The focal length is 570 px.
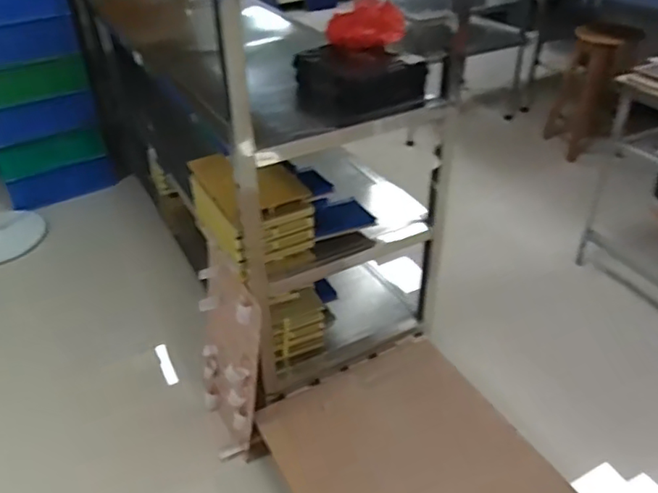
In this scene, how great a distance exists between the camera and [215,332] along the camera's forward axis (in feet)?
5.223

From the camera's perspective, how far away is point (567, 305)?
2.287m

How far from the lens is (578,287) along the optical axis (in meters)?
2.234

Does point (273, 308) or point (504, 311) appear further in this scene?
point (504, 311)

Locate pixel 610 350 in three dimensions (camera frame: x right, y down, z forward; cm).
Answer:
(106.8, 39.2, 221.6)

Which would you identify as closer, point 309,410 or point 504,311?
point 309,410

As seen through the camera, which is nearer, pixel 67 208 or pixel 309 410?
pixel 309 410

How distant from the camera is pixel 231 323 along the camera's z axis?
4.767ft

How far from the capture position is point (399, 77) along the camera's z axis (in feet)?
4.184

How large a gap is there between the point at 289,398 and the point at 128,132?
1.750m

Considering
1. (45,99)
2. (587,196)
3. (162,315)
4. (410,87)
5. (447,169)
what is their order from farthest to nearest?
(162,315), (45,99), (587,196), (447,169), (410,87)

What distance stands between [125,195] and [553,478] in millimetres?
1946

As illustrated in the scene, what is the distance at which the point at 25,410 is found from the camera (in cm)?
197.9

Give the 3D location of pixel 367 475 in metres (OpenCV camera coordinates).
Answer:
(0.087, 0.521, 1.318)

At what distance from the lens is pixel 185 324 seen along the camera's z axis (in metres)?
2.665

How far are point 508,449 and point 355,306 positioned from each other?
0.625 m

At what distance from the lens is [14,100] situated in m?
2.293

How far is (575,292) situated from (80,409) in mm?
1911

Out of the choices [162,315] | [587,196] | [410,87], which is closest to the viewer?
[410,87]

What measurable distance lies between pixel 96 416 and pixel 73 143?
3.805 feet

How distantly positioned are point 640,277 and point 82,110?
7.516ft

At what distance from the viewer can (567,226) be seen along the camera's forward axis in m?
2.167

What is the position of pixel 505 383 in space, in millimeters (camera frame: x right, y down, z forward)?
(766, 595, 2530)
